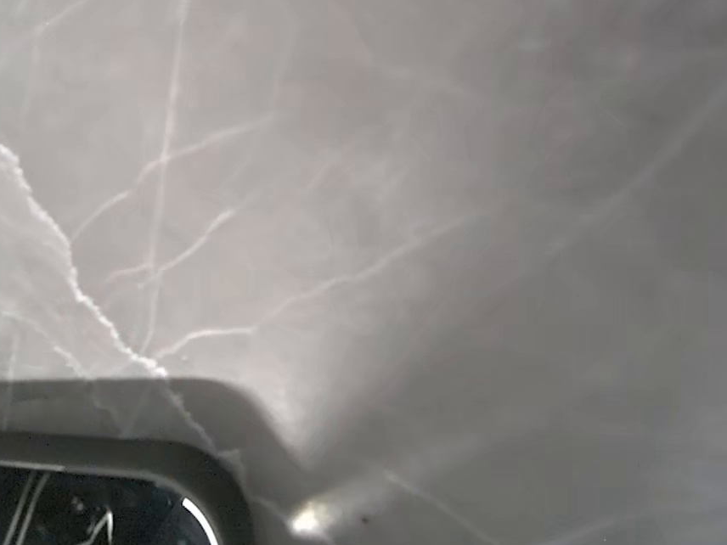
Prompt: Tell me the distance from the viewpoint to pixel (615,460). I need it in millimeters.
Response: Pixel (615,460) sits 81 mm from the camera.

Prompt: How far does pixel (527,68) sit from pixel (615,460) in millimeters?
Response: From pixel (615,460) to pixel (527,68) it is 47 mm.

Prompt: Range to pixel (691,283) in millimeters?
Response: The range from the camera to pixel (691,283) is 76 mm.

